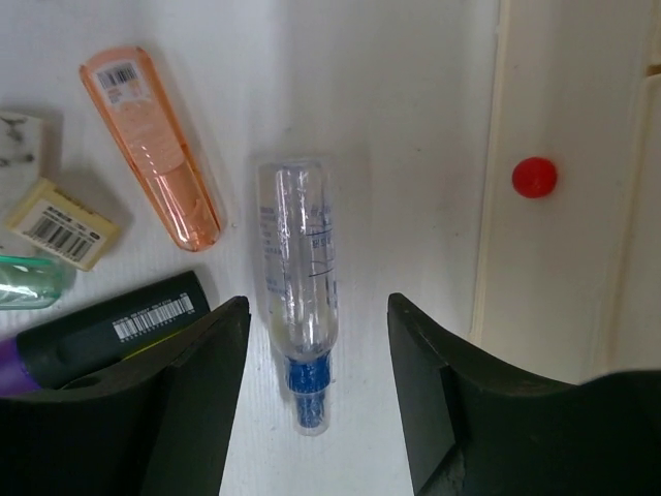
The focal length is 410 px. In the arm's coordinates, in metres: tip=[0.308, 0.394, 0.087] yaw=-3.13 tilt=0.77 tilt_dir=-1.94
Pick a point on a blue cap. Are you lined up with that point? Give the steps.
Blue cap: pixel (308, 377)
Going straight down, the gripper lands at: (297, 285)
Offset right in the picture ≈ 0.004 m
Offset up in the picture ≈ -0.046 m
Picture right, in the arm's axes = (cos(yaw), sin(yaw)) = (cos(-3.13), sin(-3.13)) = (-1.000, -0.012)
Picture up, in the arm's axes = (-sin(yaw), cos(yaw)) = (0.012, -1.000)
Move = offset right * picture right + offset up * picture up = 0.004 * (-1.000, -0.012) + (-0.046) * (0.012, -1.000) = (-0.005, 0.046) m
New position = tip + move = (0.308, 0.394) + (-0.005, 0.046) = (0.303, 0.440) m
Length of the move = sqrt((-0.005)^2 + 0.046^2) = 0.046 m
Lined up (within 0.02 m)? 0.046 >= 0.02, so no
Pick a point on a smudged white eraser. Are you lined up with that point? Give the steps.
Smudged white eraser: pixel (22, 131)
Going straight down, the gripper lands at: (297, 285)
Offset right in the picture ≈ -0.099 m
Offset up in the picture ≈ 0.064 m
Picture right, in the arm's axes = (cos(yaw), sin(yaw)) = (cos(-3.13), sin(-3.13)) = (-1.000, -0.012)
Picture up, in the arm's axes = (-sin(yaw), cos(yaw)) = (0.012, -1.000)
Move = offset right * picture right + offset up * picture up = -0.099 * (-1.000, -0.012) + 0.064 * (0.012, -1.000) = (0.100, -0.063) m
New position = tip + move = (0.308, 0.394) + (0.100, -0.063) = (0.408, 0.331) m
Length of the move = sqrt(0.100^2 + (-0.063)^2) = 0.118 m
Lined up (within 0.02 m)? 0.118 >= 0.02, so no
